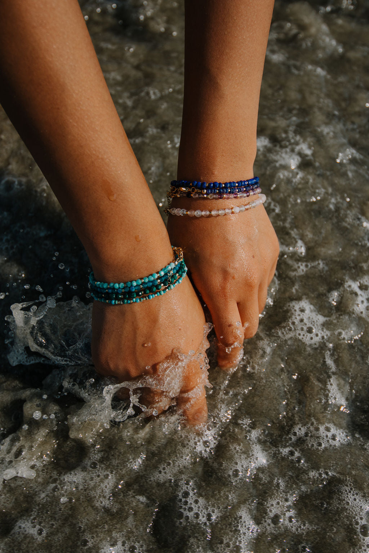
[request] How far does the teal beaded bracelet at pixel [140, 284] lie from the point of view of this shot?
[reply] Approximately 0.377m.
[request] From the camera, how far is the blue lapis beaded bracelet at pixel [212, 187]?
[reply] Depth: 0.404m.
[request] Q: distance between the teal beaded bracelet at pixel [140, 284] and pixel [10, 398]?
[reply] ~0.153m
